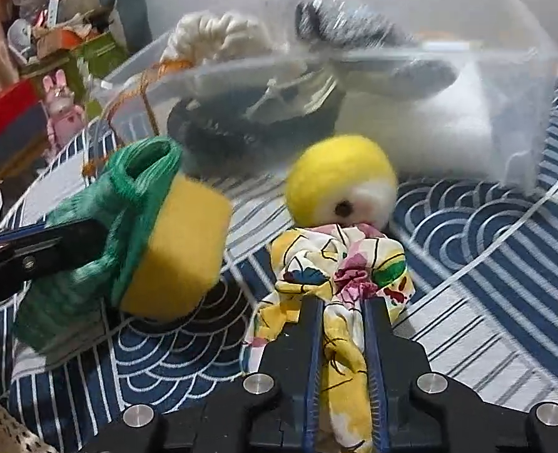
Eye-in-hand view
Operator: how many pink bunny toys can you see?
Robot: just one
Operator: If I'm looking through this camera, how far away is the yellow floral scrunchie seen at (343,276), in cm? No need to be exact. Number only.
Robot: 11
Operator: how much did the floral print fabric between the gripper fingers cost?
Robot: i can't tell its price from a photo.
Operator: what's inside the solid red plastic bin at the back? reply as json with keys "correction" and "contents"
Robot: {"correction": "the bin at the back is clear, not solid red", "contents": "soft-looking white and grey items"}
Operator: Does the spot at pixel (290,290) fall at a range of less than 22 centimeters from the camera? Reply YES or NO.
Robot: YES
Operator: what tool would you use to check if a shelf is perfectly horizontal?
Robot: a spirit level
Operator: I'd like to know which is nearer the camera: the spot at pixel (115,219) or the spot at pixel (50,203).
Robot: spot at pixel (115,219)
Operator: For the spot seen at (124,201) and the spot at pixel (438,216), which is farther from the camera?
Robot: spot at pixel (438,216)
